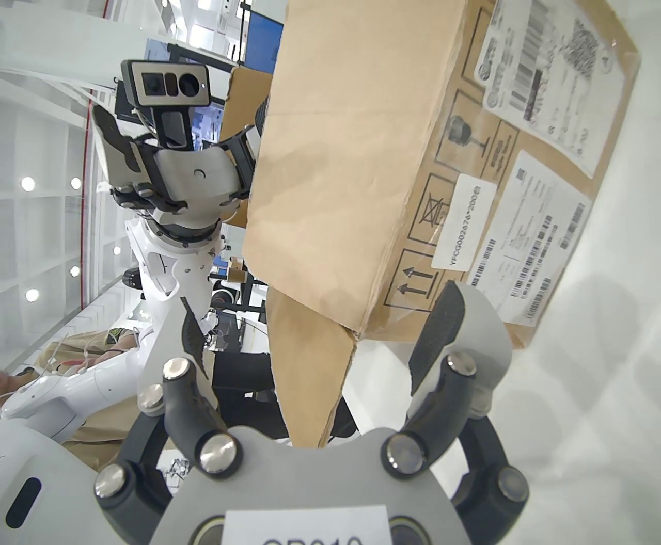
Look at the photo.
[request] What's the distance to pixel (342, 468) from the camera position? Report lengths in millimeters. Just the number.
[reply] 60
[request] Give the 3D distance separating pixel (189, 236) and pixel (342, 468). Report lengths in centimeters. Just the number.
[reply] 26.6
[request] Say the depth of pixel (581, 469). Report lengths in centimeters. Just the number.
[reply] 15.5
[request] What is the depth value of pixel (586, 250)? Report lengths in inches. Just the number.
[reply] 6.8
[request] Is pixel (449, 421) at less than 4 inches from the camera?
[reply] Yes
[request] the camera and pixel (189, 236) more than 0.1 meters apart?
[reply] Yes
